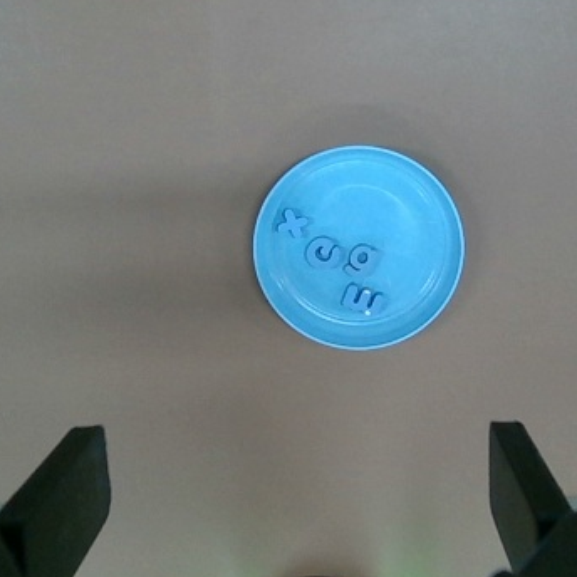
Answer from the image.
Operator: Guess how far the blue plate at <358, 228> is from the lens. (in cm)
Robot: 62.7
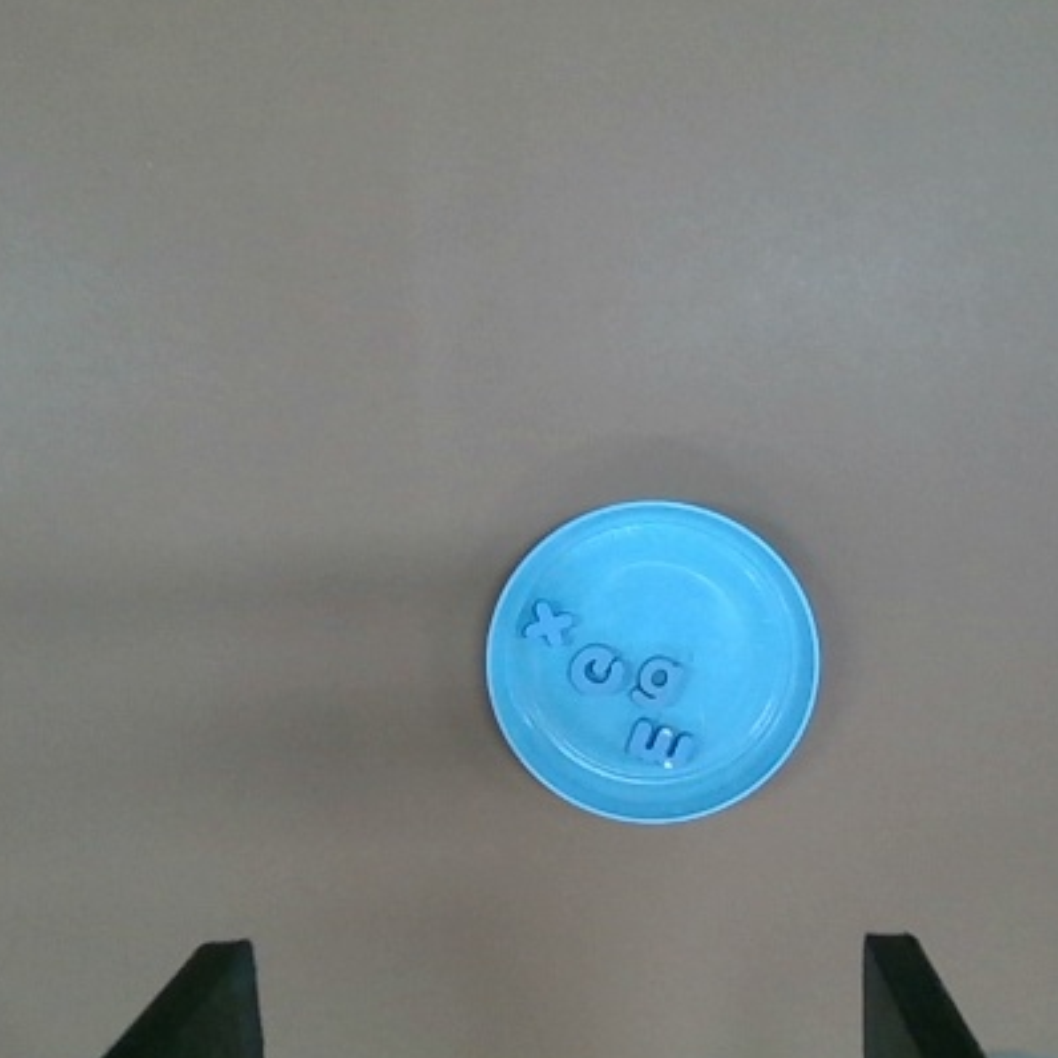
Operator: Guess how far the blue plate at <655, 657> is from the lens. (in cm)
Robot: 63.0
